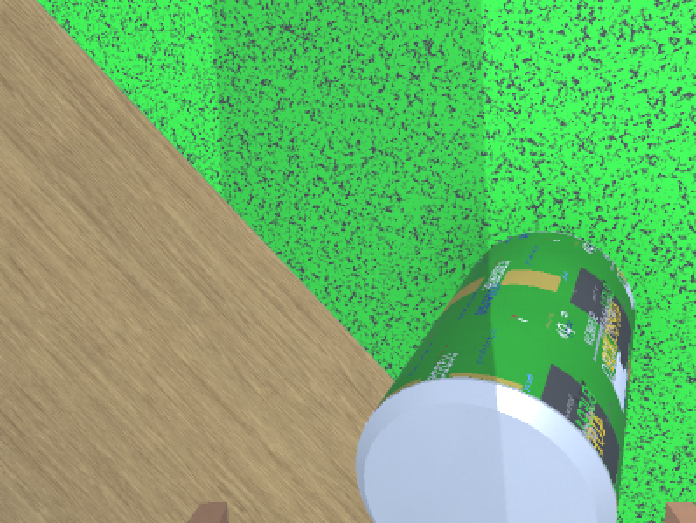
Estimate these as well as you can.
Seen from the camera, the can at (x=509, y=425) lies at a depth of 15 cm.
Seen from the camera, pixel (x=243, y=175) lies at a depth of 31 cm.
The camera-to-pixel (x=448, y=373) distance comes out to 16 cm.
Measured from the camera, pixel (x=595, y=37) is 23 cm away.
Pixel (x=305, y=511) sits 159 cm from the camera.
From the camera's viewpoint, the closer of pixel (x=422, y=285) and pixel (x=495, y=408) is pixel (x=495, y=408).
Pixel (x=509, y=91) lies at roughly 25 cm from the camera.
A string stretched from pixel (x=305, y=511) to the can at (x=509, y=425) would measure 155 cm.
